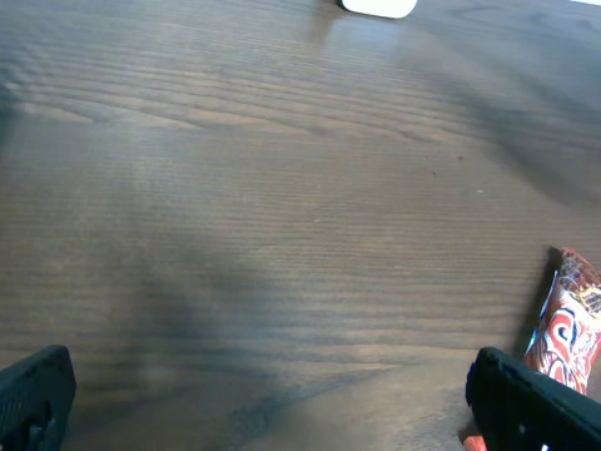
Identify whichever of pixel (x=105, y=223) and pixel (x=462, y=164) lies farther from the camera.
Pixel (x=462, y=164)
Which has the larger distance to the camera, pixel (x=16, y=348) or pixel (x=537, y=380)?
Pixel (x=16, y=348)
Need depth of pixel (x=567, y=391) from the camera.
About 7.5 cm
